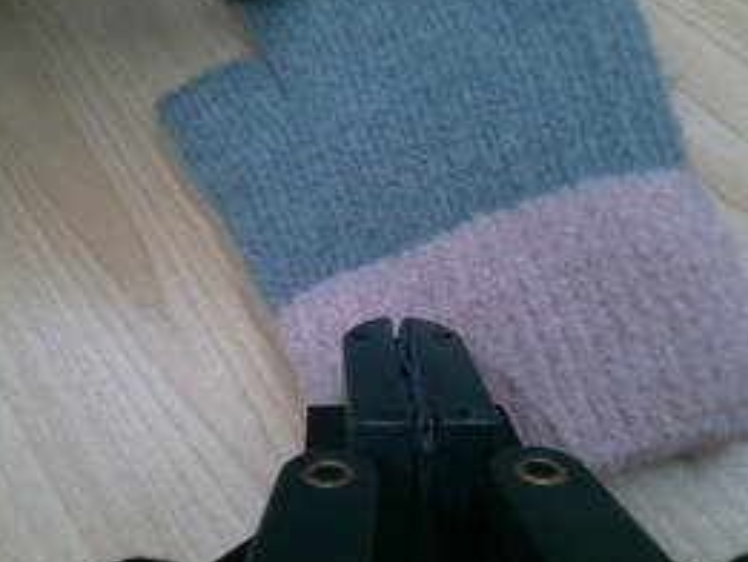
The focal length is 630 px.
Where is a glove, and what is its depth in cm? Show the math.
Position in the image: (434, 153)
Edge pixels: (278, 315), (680, 141)
Span in the image = sqrt((680 - 278)^2 + (315 - 141)^2) = 438 px
Actual span ≈ 9.0 cm
Depth = focal length * actual span / span in the image = 630 * 9.0 / 438 = 12.9 cm
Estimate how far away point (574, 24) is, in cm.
13.6
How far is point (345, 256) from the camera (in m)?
0.125
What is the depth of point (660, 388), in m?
0.098
